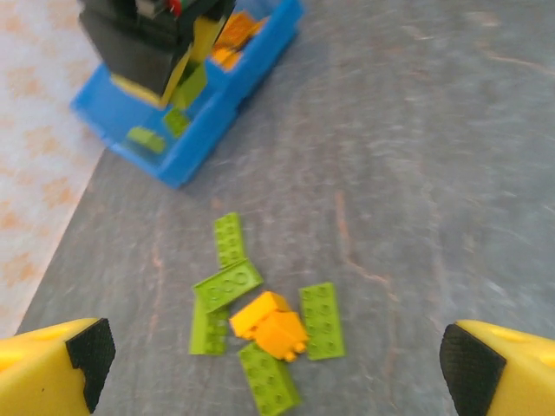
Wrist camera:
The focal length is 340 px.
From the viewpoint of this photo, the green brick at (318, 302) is 31.1 cm away.
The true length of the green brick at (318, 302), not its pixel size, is 6.2 cm.
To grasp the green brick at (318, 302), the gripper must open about 3.1 cm.
